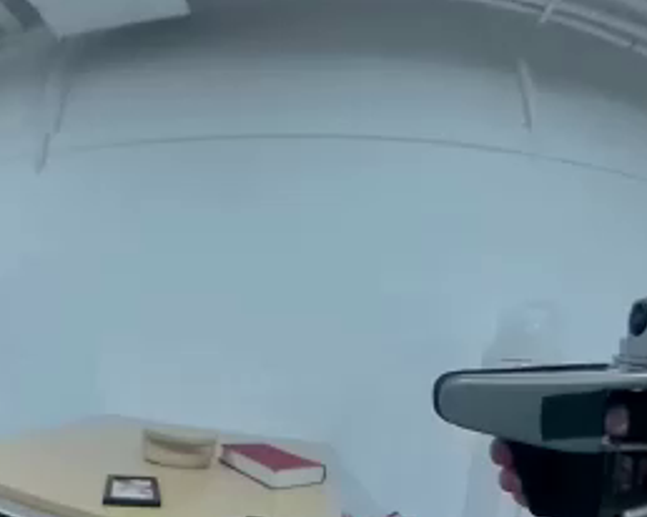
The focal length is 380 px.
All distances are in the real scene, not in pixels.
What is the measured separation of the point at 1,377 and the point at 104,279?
80.1 centimetres

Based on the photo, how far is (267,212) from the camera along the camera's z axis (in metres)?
1.69

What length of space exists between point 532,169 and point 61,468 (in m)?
2.15

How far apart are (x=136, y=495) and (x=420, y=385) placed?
1.19 m

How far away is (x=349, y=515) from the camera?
1.32 m

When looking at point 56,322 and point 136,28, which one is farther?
point 136,28

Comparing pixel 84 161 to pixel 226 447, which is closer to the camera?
pixel 226 447

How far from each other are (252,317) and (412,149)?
1060mm

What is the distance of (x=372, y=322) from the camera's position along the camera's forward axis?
5.126 feet

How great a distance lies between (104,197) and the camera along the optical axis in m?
1.72

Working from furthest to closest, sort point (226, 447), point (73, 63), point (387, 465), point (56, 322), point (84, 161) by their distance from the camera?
point (73, 63)
point (84, 161)
point (56, 322)
point (387, 465)
point (226, 447)

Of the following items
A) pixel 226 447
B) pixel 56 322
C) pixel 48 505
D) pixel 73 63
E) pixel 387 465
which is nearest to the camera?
pixel 48 505

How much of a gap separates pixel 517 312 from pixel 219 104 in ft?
5.43

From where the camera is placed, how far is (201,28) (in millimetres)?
2050

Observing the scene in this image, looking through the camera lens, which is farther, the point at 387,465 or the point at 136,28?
the point at 136,28

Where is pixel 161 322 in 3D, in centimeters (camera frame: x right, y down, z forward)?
(-70.3, 27.0, 153.7)

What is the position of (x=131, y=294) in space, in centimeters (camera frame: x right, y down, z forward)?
(-86.5, 14.7, 156.9)

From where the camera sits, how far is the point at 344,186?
1.74 meters

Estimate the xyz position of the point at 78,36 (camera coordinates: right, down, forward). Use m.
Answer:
(-1.520, -1.578, 2.089)

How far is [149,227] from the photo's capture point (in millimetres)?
1667

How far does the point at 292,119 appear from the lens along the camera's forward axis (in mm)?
1843

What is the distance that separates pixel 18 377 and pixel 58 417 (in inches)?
12.98

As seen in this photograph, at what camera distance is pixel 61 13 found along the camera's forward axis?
1.66 meters
